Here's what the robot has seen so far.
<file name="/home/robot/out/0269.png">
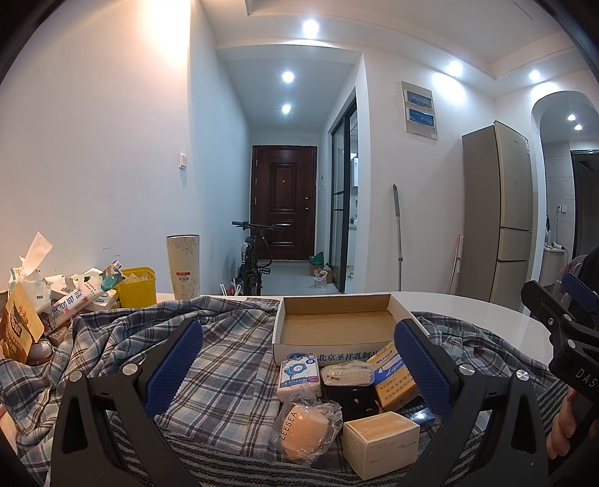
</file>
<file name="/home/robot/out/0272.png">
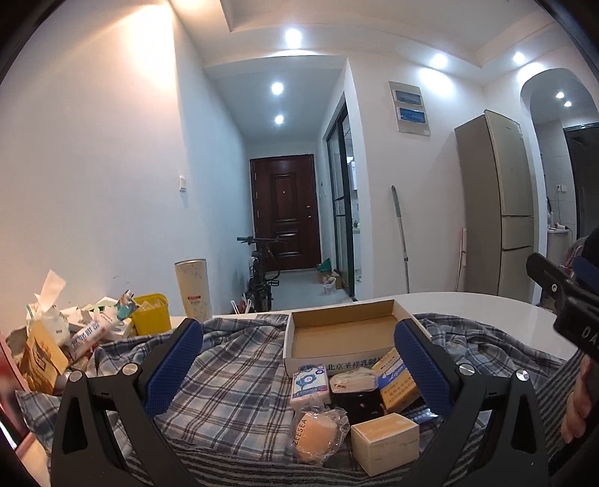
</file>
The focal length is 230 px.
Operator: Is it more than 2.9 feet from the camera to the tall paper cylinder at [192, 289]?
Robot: No
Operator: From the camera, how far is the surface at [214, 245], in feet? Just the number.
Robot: 6
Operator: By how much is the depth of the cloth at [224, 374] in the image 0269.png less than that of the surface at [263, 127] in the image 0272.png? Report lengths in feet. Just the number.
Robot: 9
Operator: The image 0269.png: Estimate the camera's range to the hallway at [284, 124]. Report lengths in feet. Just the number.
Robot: 12
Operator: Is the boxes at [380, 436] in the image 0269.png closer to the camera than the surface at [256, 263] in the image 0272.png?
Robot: Yes
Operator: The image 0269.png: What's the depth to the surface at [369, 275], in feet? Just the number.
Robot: 5
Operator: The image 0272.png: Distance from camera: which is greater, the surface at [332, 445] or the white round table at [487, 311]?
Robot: white round table at [487, 311]
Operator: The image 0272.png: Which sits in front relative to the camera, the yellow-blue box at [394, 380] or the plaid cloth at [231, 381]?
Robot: yellow-blue box
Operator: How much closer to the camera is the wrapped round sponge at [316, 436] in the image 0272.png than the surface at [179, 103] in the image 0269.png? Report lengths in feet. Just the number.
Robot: 3
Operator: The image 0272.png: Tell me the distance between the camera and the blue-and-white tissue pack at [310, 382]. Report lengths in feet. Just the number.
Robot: 1
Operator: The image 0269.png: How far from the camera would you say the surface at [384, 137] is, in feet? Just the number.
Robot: 5
